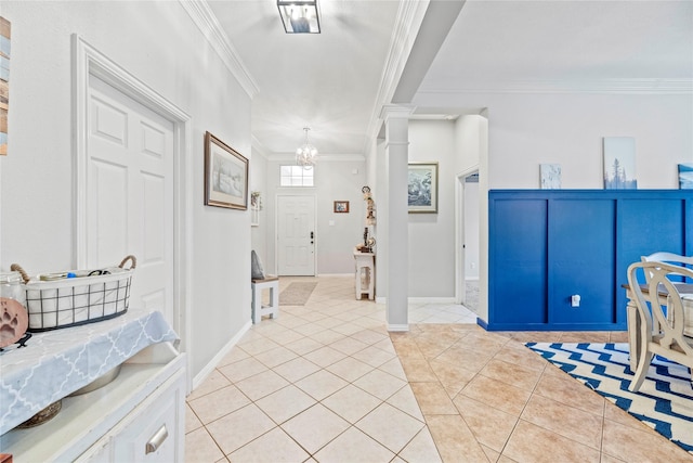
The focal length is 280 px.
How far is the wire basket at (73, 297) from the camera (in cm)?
79.5
